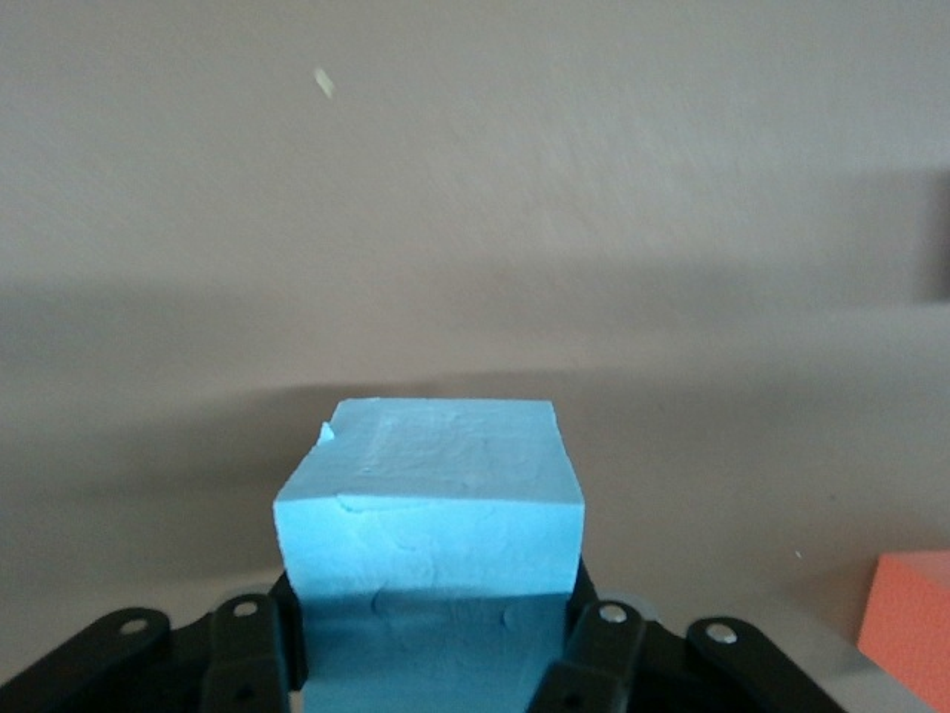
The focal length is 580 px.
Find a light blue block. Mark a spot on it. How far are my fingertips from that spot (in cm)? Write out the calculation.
Where the fingertips would meet: pixel (443, 580), depth ≈ 16.4 cm
Light blue block: pixel (431, 513), depth ≈ 11.3 cm
Ahead = object depth − fingertip depth = 11.3 − 16.4 = -5.1 cm
Right of the fingertips ≈ 0.1 cm
Down from the fingertips ≈ -3.3 cm
Total distance = √(ahead² + right² + down²) = √((-5.1)² + 0.1² + (-3.3)²) = 6.1 cm
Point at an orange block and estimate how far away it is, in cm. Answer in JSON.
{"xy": [906, 630], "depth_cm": 28.1}
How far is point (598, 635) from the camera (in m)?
0.107
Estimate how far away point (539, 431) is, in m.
0.148
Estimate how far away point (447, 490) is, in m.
0.115
